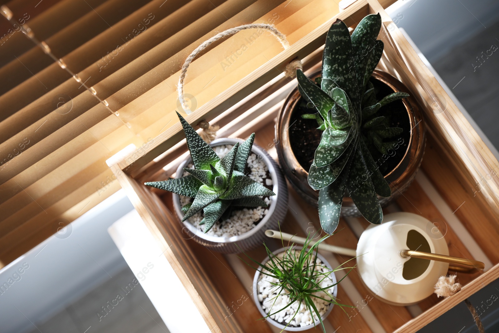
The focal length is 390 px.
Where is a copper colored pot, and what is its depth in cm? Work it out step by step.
Pixel: (392, 176)
Edge pixels: (278, 155), (425, 142)
Size in pixels = sqrt((425 - 278)**2 + (155 - 142)**2) = 148 px
Physical size ~ 15.9 cm
Depth = focal length * physical size / size in pixels = 390 * 15.9 / 148 = 41.9 cm
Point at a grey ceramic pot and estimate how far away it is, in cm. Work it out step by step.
Pixel: (260, 227)
Edge pixels: (201, 243), (281, 173)
Size in pixels = sqrt((281 - 201)**2 + (243 - 173)**2) = 106 px
Physical size ~ 12.5 cm
Depth = focal length * physical size / size in pixels = 390 * 12.5 / 106 = 46.0 cm
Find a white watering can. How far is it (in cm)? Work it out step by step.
Pixel: (399, 257)
Edge pixels: (265, 233), (482, 267)
Size in pixels = sqrt((482 - 265)**2 + (267 - 233)**2) = 220 px
Physical size ~ 24.3 cm
Depth = focal length * physical size / size in pixels = 390 * 24.3 / 220 = 43.1 cm
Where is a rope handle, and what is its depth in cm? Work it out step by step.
Pixel: (227, 33)
Edge pixels: (181, 73), (285, 39)
Size in pixels = sqrt((285 - 181)**2 + (73 - 39)**2) = 109 px
Physical size ~ 12.6 cm
Depth = focal length * physical size / size in pixels = 390 * 12.6 / 109 = 45.1 cm
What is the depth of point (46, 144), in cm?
56.0
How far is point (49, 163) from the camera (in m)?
0.572
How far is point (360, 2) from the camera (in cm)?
42.0
